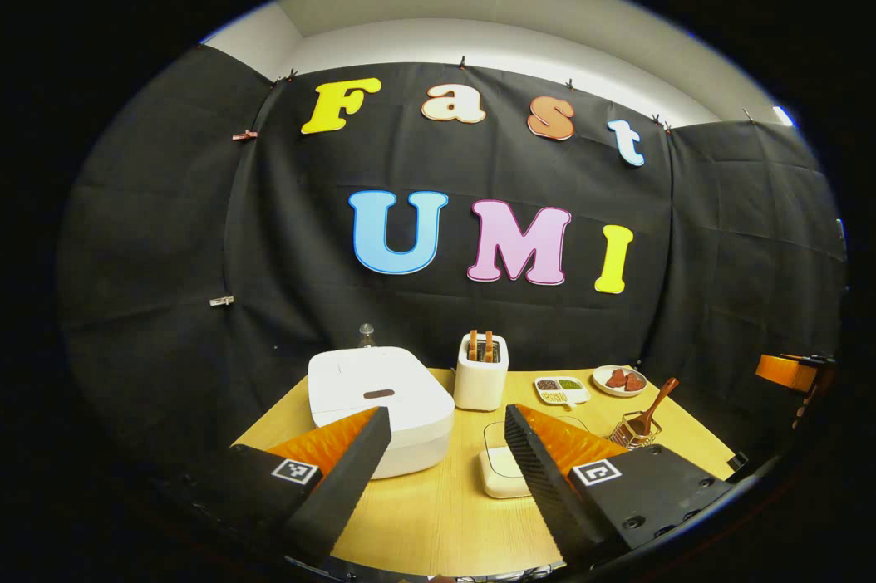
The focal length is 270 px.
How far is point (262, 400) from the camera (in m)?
0.829
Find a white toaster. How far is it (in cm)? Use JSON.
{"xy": [481, 375], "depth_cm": 58.8}
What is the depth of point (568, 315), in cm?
86.9
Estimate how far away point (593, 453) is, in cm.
7.3
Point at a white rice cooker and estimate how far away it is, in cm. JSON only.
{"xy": [376, 400], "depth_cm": 38.0}
